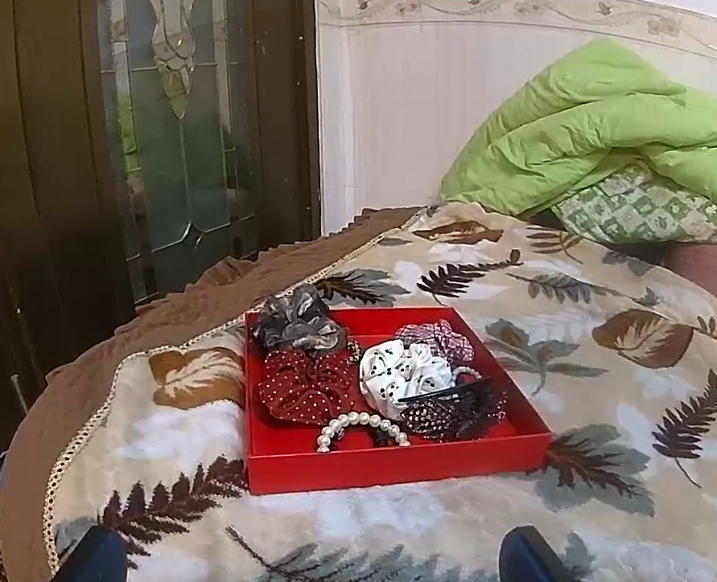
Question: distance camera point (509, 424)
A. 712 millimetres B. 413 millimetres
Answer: B

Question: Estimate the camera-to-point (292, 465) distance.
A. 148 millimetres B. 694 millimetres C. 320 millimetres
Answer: C

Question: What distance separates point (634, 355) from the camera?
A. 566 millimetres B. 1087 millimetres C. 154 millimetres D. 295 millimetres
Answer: A

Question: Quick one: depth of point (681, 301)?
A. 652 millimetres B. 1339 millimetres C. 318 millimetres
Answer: A

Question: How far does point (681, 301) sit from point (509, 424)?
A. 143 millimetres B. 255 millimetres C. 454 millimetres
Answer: C

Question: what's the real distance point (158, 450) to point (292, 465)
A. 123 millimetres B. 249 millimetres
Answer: A

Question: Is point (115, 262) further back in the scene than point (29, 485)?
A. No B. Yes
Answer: B

